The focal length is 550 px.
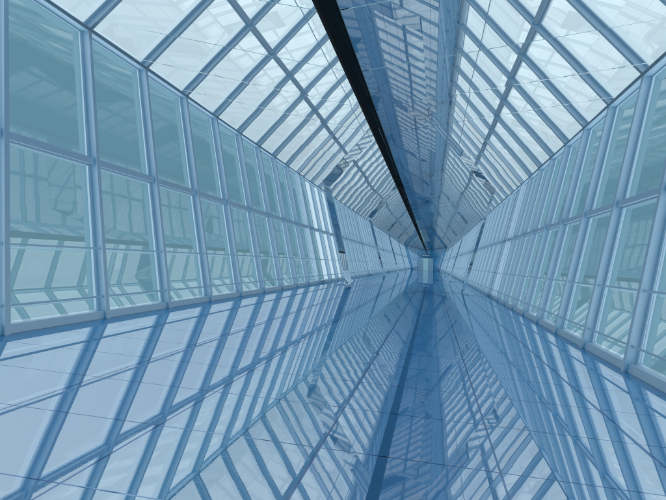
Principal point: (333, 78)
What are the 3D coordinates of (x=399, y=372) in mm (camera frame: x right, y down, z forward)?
(668, 2971, 5574)

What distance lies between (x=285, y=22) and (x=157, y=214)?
18.6 feet

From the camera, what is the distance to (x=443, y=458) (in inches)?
125

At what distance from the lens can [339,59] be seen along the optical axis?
7.37 metres

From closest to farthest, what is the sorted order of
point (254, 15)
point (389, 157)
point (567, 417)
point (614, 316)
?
point (567, 417) < point (254, 15) < point (389, 157) < point (614, 316)

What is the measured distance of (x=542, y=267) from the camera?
2337 centimetres

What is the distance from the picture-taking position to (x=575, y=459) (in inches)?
131

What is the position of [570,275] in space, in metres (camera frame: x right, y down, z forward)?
(4.58, 3.80, 10.61)

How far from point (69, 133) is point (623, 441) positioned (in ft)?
143

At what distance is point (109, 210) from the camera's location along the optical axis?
36.2 m

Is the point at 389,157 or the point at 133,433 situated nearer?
the point at 133,433

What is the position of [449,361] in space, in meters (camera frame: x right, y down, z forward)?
(1.36, 3.31, 6.45)

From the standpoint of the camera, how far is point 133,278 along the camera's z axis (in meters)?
32.8

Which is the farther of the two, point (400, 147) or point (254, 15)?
point (400, 147)

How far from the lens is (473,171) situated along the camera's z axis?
17811mm

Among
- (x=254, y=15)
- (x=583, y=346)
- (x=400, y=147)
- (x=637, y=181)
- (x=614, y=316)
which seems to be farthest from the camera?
(x=637, y=181)

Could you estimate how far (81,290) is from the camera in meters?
35.2

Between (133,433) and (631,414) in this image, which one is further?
(631,414)

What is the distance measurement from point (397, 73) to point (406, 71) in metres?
0.12

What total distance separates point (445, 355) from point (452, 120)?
507 centimetres

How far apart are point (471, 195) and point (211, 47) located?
1874cm

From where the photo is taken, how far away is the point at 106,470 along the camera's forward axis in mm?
2658

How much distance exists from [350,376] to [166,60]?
21.9ft
